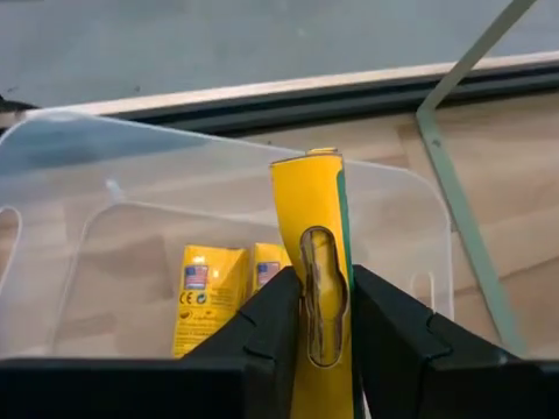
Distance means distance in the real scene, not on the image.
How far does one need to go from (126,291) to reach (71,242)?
0.147 feet

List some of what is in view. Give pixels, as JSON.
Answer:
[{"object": "clear bin", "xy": [32, 153]}]

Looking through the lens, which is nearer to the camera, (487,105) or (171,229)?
(171,229)

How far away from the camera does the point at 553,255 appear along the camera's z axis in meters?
0.266

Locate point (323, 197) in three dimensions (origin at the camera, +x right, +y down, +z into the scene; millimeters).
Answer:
(10, -3, 89)

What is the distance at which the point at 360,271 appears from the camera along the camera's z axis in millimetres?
99

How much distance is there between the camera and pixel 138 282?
224mm

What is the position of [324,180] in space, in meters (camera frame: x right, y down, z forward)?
(0.011, -0.007, 0.090)

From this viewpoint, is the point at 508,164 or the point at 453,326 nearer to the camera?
the point at 453,326

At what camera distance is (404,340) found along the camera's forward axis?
0.065 meters

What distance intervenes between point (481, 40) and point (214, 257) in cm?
19.9

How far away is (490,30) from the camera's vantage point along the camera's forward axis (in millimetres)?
210

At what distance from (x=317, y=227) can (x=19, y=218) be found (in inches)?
8.45

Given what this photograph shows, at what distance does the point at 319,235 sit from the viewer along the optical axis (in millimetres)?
88

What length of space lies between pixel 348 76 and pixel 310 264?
0.232 metres

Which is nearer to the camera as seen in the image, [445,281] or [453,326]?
[453,326]

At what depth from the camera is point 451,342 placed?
0.204 ft

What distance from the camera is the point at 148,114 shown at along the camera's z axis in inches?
9.87
